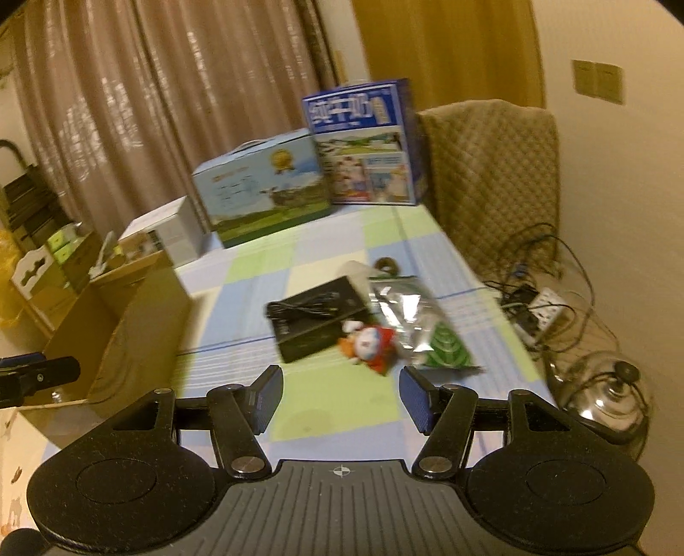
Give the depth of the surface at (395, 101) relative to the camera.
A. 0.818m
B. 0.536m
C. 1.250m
B
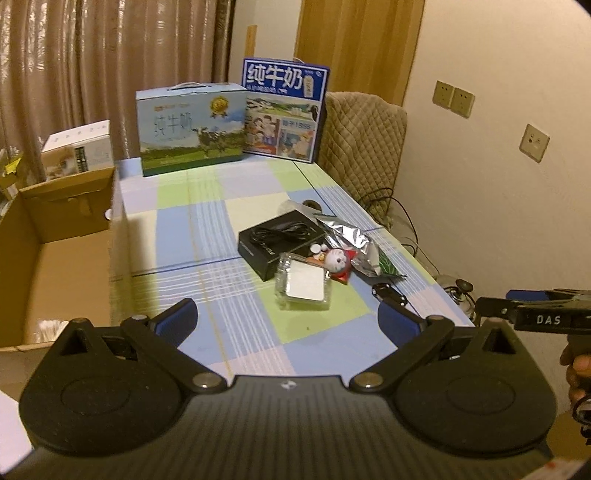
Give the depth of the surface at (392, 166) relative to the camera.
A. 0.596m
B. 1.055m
B
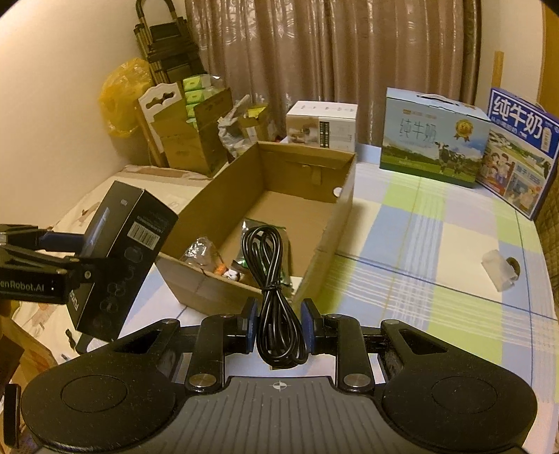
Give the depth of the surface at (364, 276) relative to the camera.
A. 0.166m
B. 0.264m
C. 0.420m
C
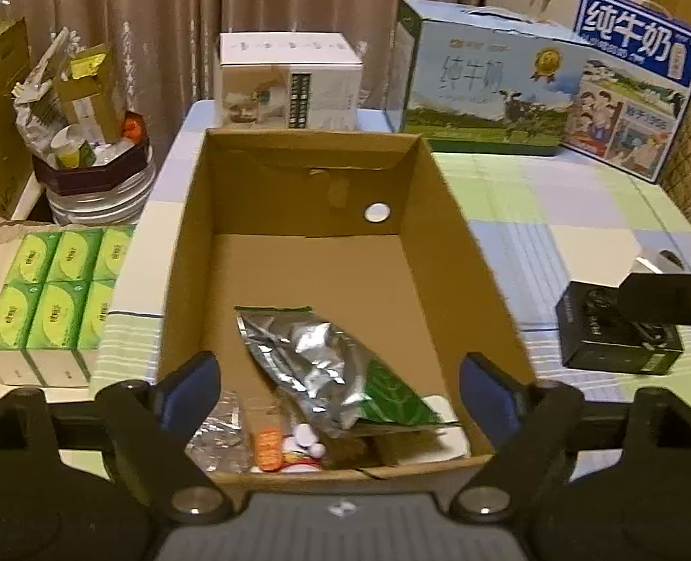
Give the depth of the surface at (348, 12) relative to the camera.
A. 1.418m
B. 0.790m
A
